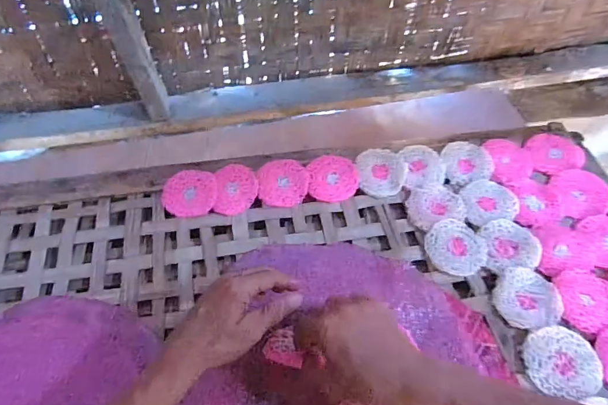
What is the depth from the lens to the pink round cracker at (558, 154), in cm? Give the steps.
Edge pixels: (526, 154), (585, 154)
True size parallel to the image plane ≈ 9.1 cm
Size in pixels = 585 − 526 = 59 px
Focal length ≈ 410 px
Depth = focal length × true size / size in pixels = 410 × 9.1 / 59 = 63.2 cm
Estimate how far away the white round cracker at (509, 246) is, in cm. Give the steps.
Edge pixels: (484, 246), (541, 246)
True size parallel to the image plane ≈ 7.6 cm
Size in pixels = 541 − 484 = 57 px
Depth = focal length × true size / size in pixels = 410 × 7.6 / 57 = 54.7 cm
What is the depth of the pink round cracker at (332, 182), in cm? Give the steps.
Edge pixels: (306, 177), (359, 177)
True size parallel to the image plane ≈ 7.9 cm
Size in pixels = 359 − 306 = 53 px
Depth = focal length × true size / size in pixels = 410 × 7.9 / 53 = 61.1 cm
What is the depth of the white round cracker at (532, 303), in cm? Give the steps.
Edge pixels: (492, 300), (561, 301)
True size parallel to the image plane ≈ 8.6 cm
Size in pixels = √((561 − 492)² + (301 − 300)²) = 69 px
Depth = focal length × true size / size in pixels = 410 × 8.6 / 69 = 51.1 cm
